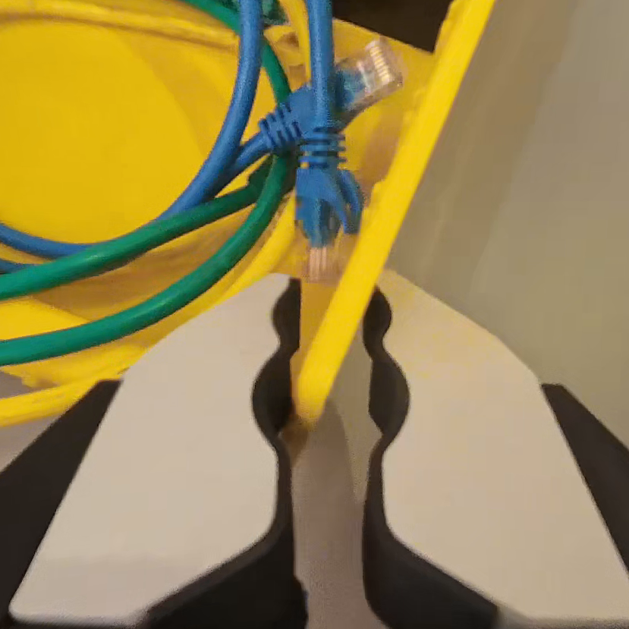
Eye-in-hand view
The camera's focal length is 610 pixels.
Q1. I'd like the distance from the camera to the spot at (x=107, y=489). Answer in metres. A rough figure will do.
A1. Around 0.08m.

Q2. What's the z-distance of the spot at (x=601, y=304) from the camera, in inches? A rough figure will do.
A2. Depth: 8in.

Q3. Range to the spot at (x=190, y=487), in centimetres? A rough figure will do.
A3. Somewhere near 8cm.

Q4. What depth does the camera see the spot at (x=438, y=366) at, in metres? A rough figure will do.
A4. It's 0.10m away.

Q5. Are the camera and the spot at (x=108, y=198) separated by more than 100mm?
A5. yes

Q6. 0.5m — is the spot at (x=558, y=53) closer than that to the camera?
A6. yes

